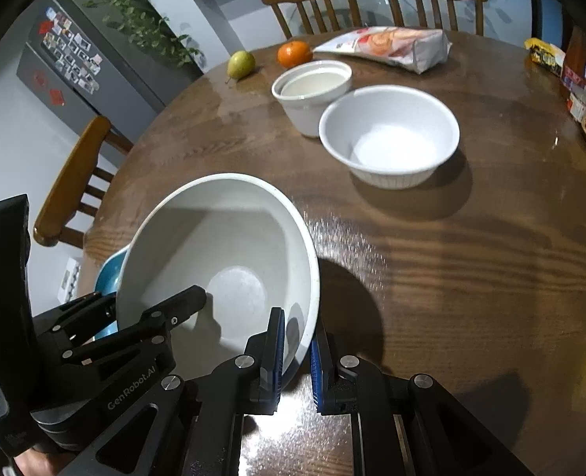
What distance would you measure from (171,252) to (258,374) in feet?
0.418

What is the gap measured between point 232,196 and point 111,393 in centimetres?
12.8

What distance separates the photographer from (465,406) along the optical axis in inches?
4.04

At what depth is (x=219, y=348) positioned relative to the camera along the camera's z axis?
0.153 metres

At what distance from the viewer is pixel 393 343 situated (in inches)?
5.67

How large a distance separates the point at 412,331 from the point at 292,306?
8.6 cm

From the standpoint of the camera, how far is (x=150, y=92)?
3.038ft

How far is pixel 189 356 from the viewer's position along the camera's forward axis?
145 millimetres

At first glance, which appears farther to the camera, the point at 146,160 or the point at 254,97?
the point at 146,160

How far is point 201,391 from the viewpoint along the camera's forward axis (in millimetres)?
64

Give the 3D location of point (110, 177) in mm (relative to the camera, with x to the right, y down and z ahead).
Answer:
(-538, -187, 551)

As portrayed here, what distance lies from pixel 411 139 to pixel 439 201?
0.231ft

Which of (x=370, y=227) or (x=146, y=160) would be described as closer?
(x=370, y=227)

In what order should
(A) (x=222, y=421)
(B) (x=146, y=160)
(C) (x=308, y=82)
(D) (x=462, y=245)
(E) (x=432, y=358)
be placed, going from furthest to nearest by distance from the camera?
(B) (x=146, y=160), (C) (x=308, y=82), (D) (x=462, y=245), (E) (x=432, y=358), (A) (x=222, y=421)

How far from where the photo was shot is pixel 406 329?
0.475 ft

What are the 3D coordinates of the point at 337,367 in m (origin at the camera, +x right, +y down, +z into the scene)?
(0.015, 0.044, 0.073)

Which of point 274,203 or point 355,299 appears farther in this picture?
point 355,299

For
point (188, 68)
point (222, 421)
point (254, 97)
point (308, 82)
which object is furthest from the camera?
point (188, 68)

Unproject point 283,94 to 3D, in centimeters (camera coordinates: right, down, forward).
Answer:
(-1.1, -15.7, 23.3)

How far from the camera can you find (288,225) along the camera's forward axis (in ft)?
0.414

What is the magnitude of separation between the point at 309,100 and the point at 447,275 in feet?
0.617

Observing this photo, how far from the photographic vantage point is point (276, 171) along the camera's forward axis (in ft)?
0.825

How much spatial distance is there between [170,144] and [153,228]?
0.320 meters
